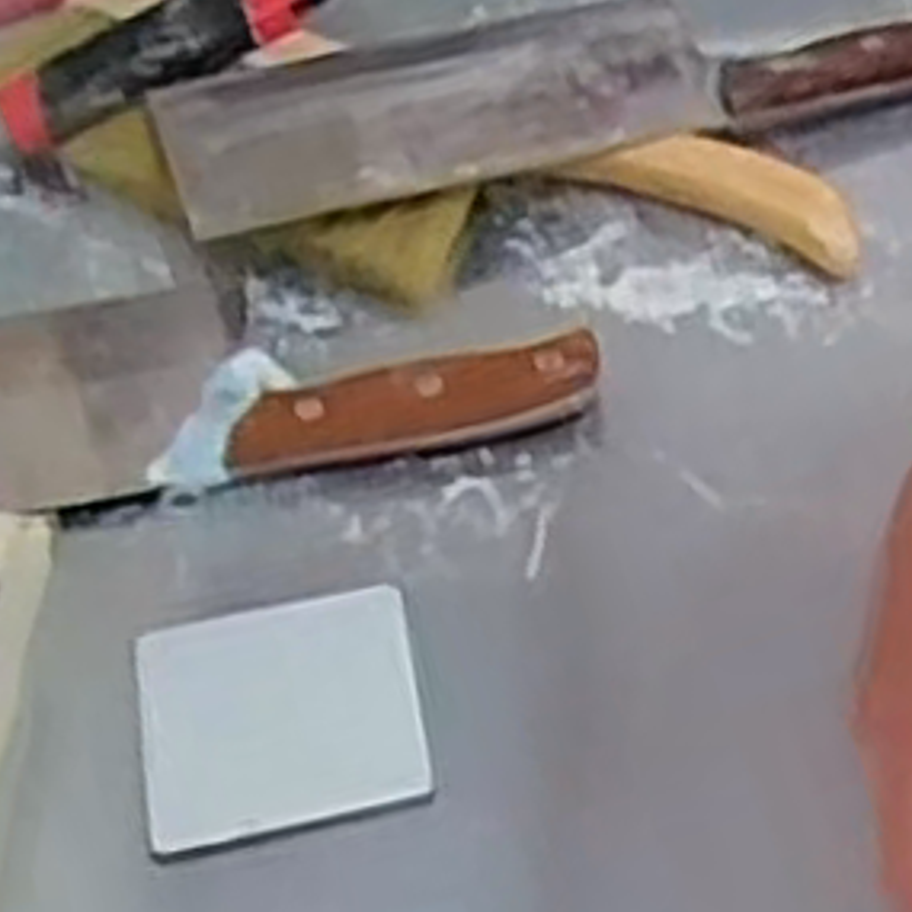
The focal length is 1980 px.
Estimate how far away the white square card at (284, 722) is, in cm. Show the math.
Edge pixels: (139, 749), (421, 693)
Real span ≈ 8.6 cm
Span in the image = √((421 − 139)² + (749 − 693)²) = 288 px
Depth = focal length × real span ÷ span in the image = 1980 × 8.6 ÷ 288 = 59.1 cm
